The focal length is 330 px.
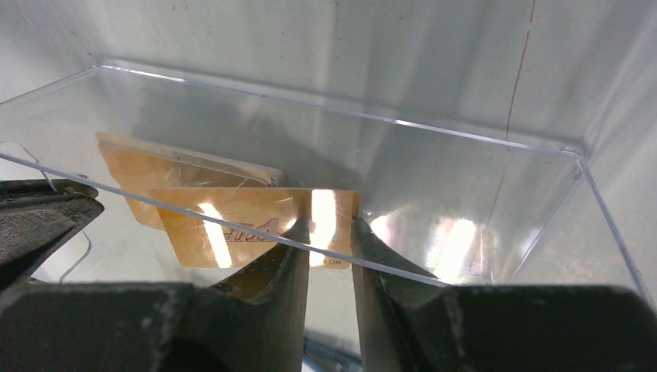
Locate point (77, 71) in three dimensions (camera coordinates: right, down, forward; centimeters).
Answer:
(-11.5, -5.2, 14.9)

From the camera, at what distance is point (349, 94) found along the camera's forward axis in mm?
115

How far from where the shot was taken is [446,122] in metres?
0.11

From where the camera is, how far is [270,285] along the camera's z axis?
0.08m

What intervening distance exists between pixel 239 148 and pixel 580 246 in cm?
14.3

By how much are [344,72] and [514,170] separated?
67 millimetres

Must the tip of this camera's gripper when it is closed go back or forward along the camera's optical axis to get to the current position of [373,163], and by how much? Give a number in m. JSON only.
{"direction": "back", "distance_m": 0.019}

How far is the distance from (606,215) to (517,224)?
0.089ft

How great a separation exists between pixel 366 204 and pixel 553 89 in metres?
0.08

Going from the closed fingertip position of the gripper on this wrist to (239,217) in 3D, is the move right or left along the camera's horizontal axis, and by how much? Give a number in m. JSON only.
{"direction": "left", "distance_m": 0.038}

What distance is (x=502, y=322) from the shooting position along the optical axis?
3.2cm

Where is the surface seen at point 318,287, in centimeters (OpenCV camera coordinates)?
(-0.7, 6.0, 20.0)

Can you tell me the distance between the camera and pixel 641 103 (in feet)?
0.29

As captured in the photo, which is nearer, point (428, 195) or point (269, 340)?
point (269, 340)

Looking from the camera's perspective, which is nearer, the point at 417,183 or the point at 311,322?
the point at 417,183

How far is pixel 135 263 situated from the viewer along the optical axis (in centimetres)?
26.3

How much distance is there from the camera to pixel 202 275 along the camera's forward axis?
241 mm

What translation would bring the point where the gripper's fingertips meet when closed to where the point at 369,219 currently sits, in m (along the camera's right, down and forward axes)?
(0.018, -0.003, 0.000)

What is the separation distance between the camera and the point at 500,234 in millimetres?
132

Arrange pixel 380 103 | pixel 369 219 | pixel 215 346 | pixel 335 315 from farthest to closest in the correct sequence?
pixel 335 315 > pixel 369 219 > pixel 380 103 > pixel 215 346

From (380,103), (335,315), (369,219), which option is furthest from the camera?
(335,315)

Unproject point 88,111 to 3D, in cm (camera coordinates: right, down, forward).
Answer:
(-12.1, -3.8, 16.5)

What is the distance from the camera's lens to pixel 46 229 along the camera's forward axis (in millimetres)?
135

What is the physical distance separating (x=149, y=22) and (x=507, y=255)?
6.58 inches

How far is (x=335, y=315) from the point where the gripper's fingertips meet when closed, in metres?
0.09
